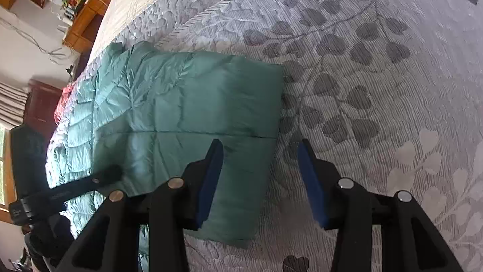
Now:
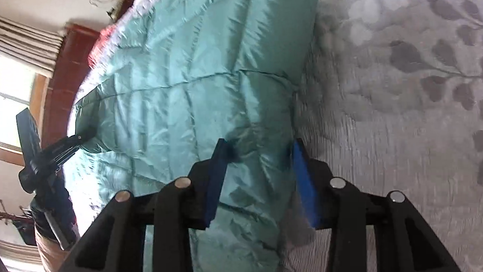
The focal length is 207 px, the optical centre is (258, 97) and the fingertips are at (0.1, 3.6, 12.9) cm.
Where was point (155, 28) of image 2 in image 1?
[99, 87]
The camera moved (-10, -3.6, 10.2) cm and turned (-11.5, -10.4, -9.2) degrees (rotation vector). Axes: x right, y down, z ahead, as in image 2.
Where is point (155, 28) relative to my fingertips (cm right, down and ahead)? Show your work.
Match in image 1: (99, 87)
Lens distortion: too large to triangulate
Estimated depth ≈ 26.9 cm
Right of the camera ≈ -15.5 cm
Down from the camera ≈ -10.3 cm
Offset = (right, down, depth) - fingertips = (-15.5, -10.3, 26.9) - (0.1, 3.6, 12.9) = (-15.6, -13.9, 14.0) cm
Between the fingers? no
